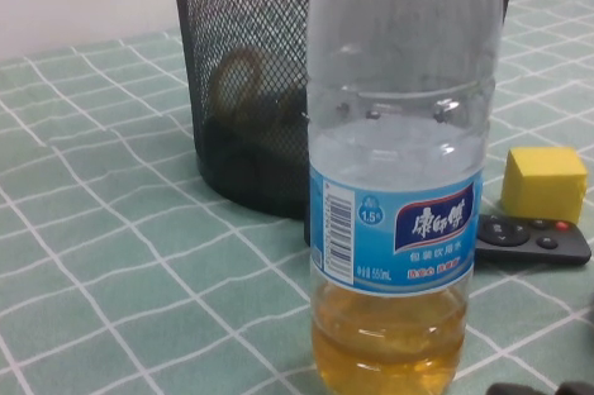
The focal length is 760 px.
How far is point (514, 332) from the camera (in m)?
0.35
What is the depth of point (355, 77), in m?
0.24
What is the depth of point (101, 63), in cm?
70.2
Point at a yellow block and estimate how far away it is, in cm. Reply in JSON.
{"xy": [546, 179], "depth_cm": 41.2}
